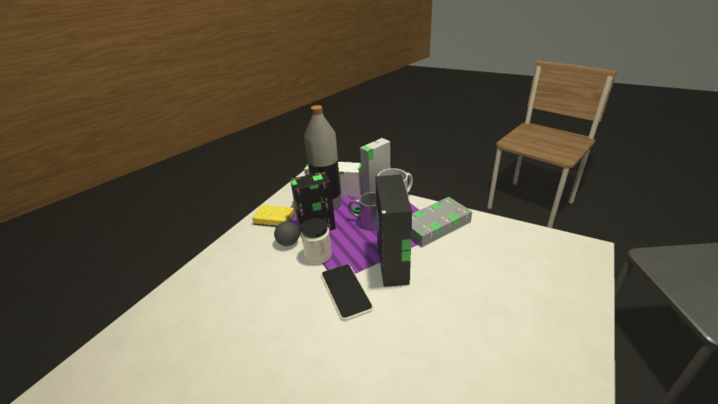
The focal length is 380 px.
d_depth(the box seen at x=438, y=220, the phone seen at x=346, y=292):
15.2 cm
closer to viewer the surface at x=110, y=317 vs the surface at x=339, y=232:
the surface at x=339, y=232
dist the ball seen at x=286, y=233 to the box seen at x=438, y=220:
40.6 cm
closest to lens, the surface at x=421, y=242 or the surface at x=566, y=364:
the surface at x=566, y=364
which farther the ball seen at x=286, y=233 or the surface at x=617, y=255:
the surface at x=617, y=255
